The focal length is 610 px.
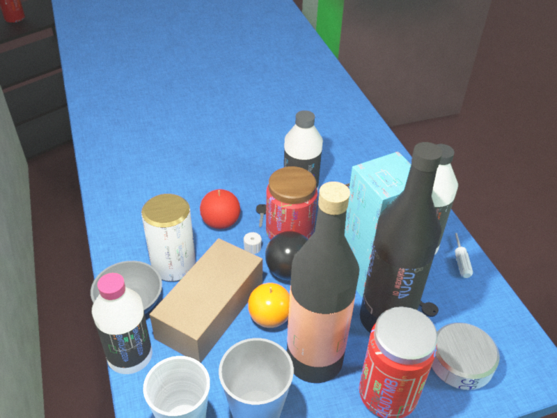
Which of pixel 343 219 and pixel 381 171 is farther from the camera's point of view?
pixel 381 171

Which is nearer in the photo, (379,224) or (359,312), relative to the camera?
(379,224)

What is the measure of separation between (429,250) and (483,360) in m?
0.177

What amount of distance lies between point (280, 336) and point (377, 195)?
0.239 m

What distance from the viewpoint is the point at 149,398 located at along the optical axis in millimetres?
678

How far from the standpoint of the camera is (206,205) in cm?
94.3

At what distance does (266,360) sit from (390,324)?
0.157m

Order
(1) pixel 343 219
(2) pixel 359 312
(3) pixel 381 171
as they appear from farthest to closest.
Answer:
(2) pixel 359 312 > (3) pixel 381 171 > (1) pixel 343 219

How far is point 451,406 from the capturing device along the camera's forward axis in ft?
2.518

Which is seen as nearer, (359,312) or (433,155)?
(433,155)

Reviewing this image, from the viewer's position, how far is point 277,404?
2.231ft

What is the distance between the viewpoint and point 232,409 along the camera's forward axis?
27.52 inches

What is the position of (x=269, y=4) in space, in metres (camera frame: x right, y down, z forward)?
(-0.022, -0.517, 1.543)

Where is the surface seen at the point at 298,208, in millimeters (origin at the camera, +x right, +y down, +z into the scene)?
(29, -1, 888)

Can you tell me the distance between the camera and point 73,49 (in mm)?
1362

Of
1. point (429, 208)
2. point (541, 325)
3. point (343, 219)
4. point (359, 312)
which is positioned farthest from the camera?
point (541, 325)

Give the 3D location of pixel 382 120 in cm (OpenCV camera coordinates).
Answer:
(20.5, -17.3, 119.9)

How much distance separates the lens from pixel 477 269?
3.050 ft

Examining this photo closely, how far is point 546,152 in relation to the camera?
2370 mm

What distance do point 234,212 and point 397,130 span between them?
1.625 m

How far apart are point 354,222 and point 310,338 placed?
0.618 ft

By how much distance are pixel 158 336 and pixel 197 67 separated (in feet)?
2.288

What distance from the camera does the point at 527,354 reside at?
2.706ft
